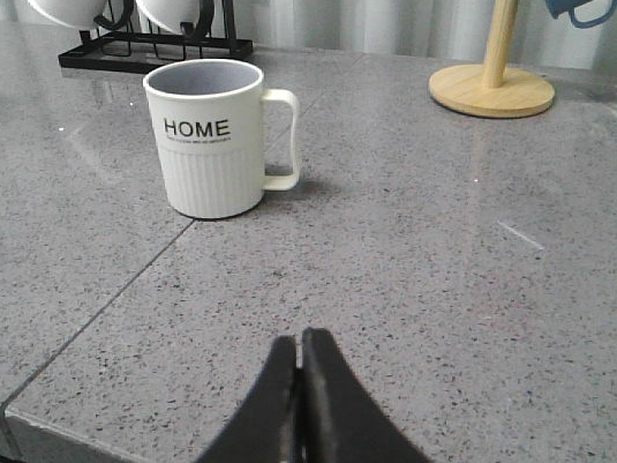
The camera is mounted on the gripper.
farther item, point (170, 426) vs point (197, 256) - point (197, 256)
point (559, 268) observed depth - 368 millimetres
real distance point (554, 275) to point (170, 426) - 247 millimetres
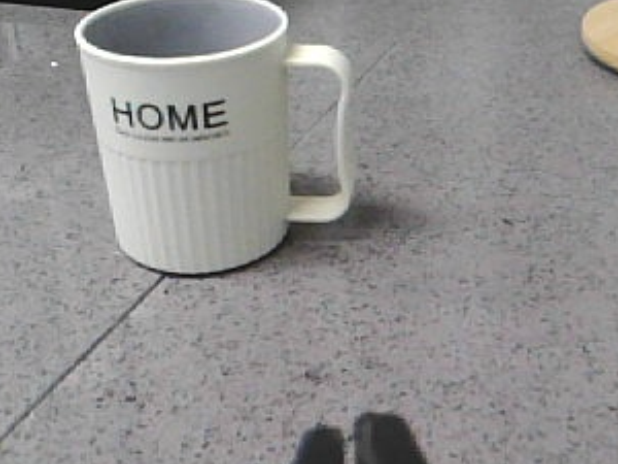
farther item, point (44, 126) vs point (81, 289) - point (44, 126)
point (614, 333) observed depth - 378 millimetres
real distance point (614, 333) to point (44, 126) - 335 millimetres
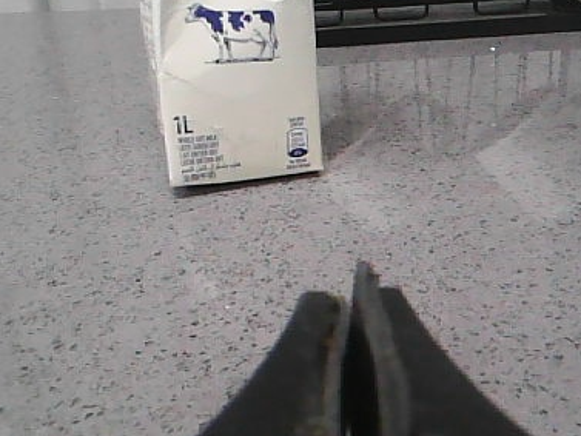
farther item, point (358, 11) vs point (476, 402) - point (358, 11)
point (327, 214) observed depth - 333 millimetres
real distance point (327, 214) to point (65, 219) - 119 millimetres
